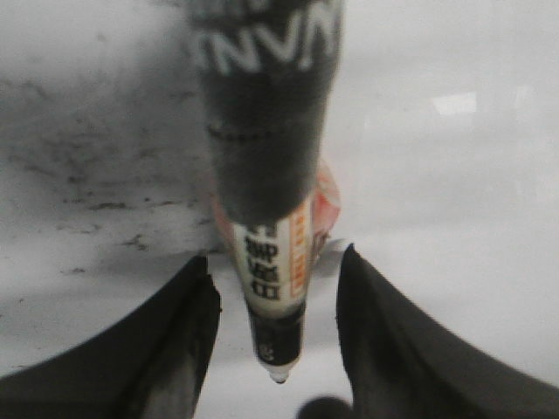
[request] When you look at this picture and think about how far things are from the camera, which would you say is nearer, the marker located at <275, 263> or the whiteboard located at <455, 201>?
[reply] Going with the marker.
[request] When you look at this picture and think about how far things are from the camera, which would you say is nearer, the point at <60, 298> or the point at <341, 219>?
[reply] Going with the point at <341, 219>.
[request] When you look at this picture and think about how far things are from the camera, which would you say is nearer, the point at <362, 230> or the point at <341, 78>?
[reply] Going with the point at <341, 78>.
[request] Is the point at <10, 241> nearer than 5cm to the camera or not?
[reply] No.
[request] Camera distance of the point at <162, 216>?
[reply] I'd say 11.2cm.
